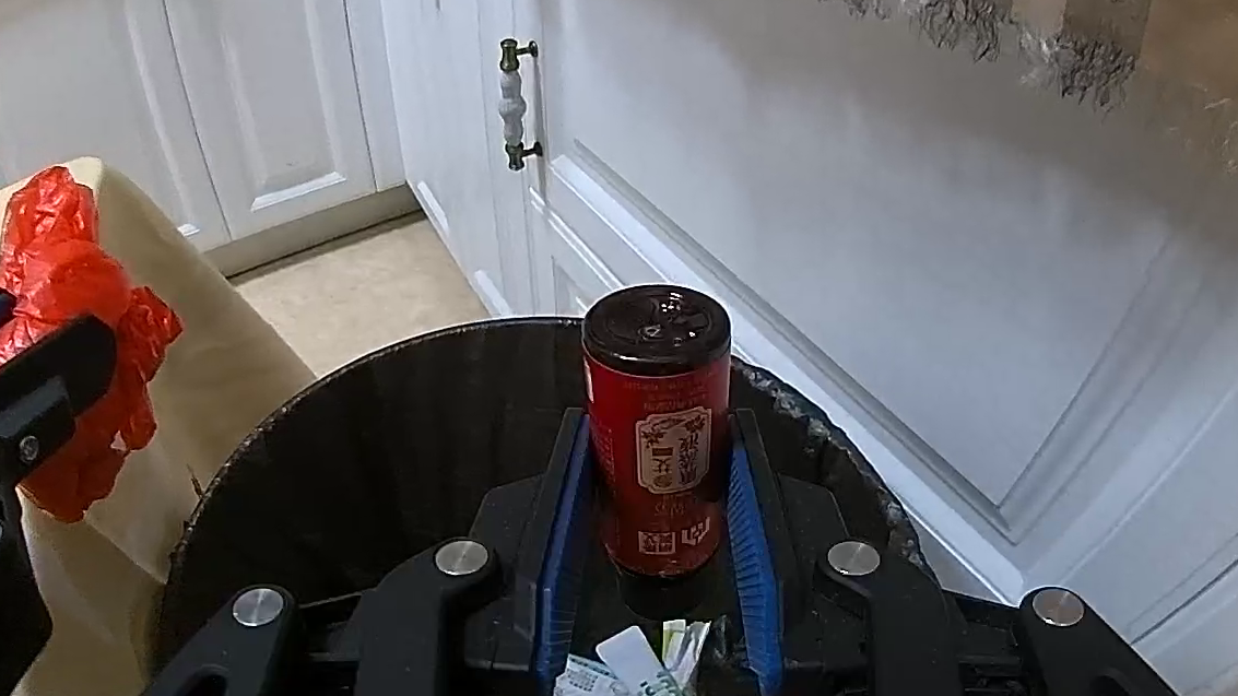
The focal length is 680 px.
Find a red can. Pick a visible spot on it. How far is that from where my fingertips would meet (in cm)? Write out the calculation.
Where the fingertips would meet: pixel (668, 449), depth: about 12.9 cm
Red can: pixel (656, 341), depth: about 10.2 cm
Forward = object depth - fingertip depth = 10.2 - 12.9 = -2.7 cm
Right of the fingertips: about -0.2 cm
Down from the fingertips: about -2.5 cm
Distance = sqrt(forward^2 + right^2 + down^2) = sqrt((-2.7)^2 + (-0.2)^2 + (-2.5)^2) = 3.7 cm
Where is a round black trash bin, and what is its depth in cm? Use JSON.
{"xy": [382, 459], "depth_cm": 28.6}
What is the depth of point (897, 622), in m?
0.07
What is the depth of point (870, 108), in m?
0.27
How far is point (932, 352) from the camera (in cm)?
28.0
